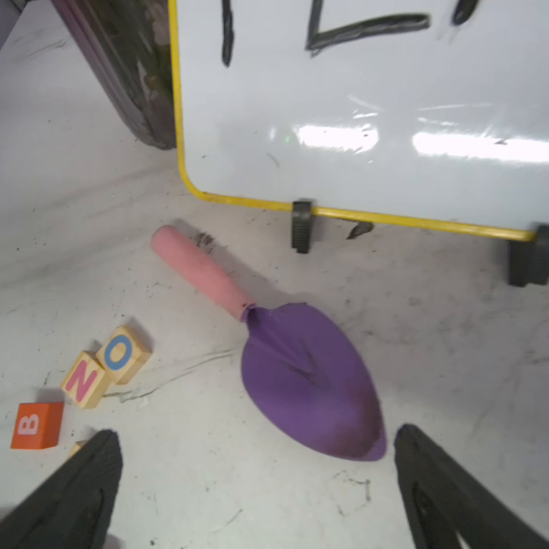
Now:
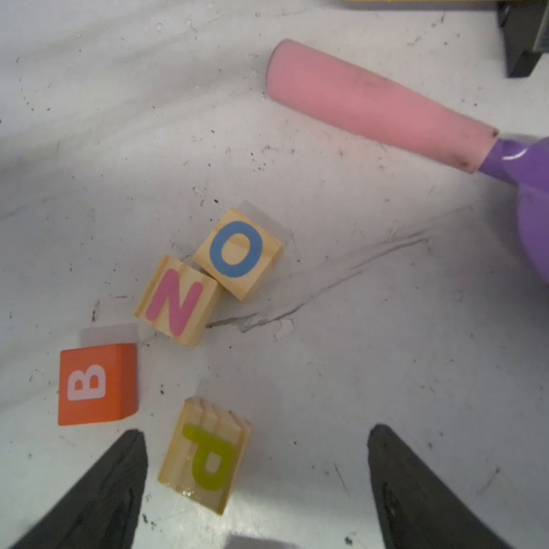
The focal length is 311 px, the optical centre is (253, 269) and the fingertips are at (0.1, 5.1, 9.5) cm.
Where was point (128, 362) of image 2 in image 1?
[55, 414]
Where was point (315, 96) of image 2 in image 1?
[175, 261]
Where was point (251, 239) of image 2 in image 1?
[127, 347]
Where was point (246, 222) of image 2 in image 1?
[126, 336]
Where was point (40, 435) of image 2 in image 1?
[4, 452]
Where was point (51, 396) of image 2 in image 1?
[12, 430]
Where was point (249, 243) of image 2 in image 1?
[125, 350]
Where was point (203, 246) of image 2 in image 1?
[102, 348]
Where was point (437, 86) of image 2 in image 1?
[258, 252]
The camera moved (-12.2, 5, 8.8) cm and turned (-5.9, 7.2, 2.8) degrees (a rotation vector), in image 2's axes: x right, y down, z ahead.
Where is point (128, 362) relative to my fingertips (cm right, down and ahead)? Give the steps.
In image 1: (55, 414)
Lens distortion: small
Without the rotation = (55, 414) rotated by (5.9, -7.2, -2.8) degrees = (13, 398)
Shift in x = 13 - 128 = -115 px
Pixels from centre = 13 - 253 = -240 px
Depth = (focal length * move right - pixels from centre * move ahead) / shift = (311 * (-12.2) - (-240) * 8.8) / (-115) = (-3794.2 - (-2112)) / (-115) = -1682.2 / (-115) = 14.6 cm
Right of the camera: about -5.9 cm
Down from the camera: about 4.1 cm
From the fingertips = (right, down, depth) - fingertips = (-5.9, 4.1, 14.6) - (0.1, 5.1, 9.5) = (-6.0, -1.0, 5.1) cm
Is that point where the fingertips would close? no
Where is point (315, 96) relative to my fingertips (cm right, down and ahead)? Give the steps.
In image 1: (175, 261)
Lens distortion: small
Without the rotation = (175, 261) rotated by (5.9, -7.2, -2.8) degrees = (130, 233)
Shift in x = 130 - 315 = -185 px
Pixels from centre = 130 - 253 = -123 px
Depth = (focal length * move right - pixels from centre * move ahead) / shift = (311 * (-12.2) - (-123) * 8.8) / (-185) = (-3794.2 - (-1082.4)) / (-185) = -2711.8 / (-185) = 14.7 cm
Right of the camera: about 2.9 cm
Down from the camera: about -7.6 cm
From the fingertips = (right, down, depth) - fingertips = (2.9, -7.6, 14.7) - (0.1, 5.1, 9.5) = (2.8, -12.7, 5.2) cm
Is that point where the fingertips would close? no
